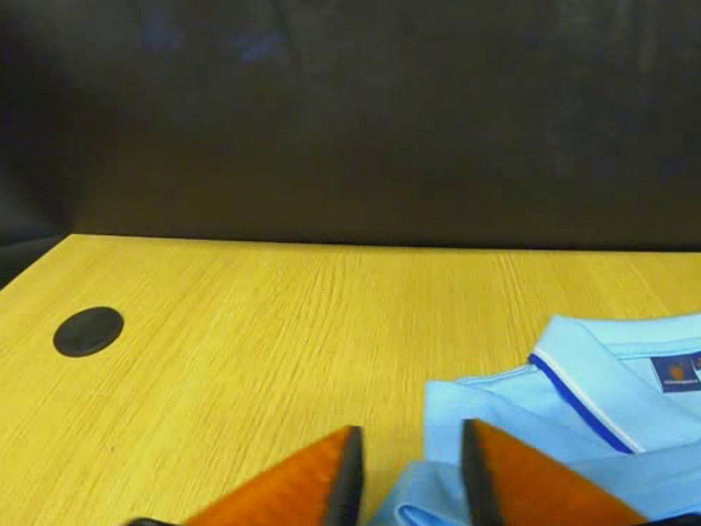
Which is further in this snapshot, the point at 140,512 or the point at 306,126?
the point at 306,126

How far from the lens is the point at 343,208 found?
1.069 ft

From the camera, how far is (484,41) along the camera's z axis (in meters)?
0.234

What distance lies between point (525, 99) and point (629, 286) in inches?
6.66

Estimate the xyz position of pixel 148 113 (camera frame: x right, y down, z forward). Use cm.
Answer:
(-15.4, -12.3, 29.7)

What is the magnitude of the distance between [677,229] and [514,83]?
19.2 cm

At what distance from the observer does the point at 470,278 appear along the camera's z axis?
1.008 feet

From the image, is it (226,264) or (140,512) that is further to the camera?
(226,264)

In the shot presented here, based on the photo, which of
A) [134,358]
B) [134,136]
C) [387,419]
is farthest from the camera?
[134,136]

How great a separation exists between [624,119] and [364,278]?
22.0cm

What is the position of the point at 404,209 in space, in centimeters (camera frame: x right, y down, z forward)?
(3.8, -4.4, 31.9)

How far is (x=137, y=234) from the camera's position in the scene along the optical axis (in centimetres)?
37.8

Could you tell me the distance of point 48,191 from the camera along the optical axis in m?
0.360

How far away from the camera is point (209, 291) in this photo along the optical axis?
1.024 ft

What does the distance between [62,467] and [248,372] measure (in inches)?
4.94

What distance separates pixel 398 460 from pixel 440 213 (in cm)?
20.0

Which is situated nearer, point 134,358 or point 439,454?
point 439,454

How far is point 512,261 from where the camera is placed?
0.321 metres

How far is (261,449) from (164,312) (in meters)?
0.146

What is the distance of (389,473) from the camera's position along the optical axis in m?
0.177

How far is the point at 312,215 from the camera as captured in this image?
1.097 ft

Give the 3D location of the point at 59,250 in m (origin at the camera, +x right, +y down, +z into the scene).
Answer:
(-0.283, -0.010, 0.372)

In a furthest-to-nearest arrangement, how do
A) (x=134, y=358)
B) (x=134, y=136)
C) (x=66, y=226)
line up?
(x=66, y=226) → (x=134, y=136) → (x=134, y=358)
